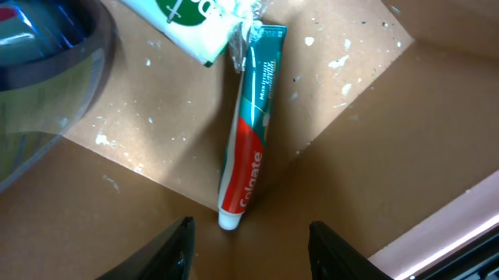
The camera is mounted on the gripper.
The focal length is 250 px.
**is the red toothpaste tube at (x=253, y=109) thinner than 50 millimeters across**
yep

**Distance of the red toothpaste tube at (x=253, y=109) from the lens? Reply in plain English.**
By my estimate, the red toothpaste tube at (x=253, y=109) is 139 millimeters from the camera.

